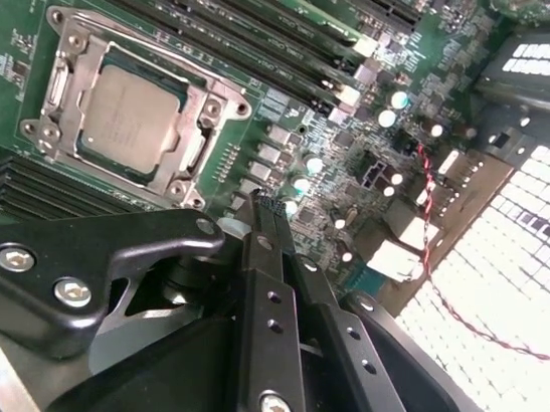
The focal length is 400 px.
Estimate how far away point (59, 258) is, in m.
0.078
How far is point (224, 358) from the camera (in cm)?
8.1
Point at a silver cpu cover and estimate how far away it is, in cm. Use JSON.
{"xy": [109, 120], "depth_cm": 19.3}
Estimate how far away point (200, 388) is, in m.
0.072
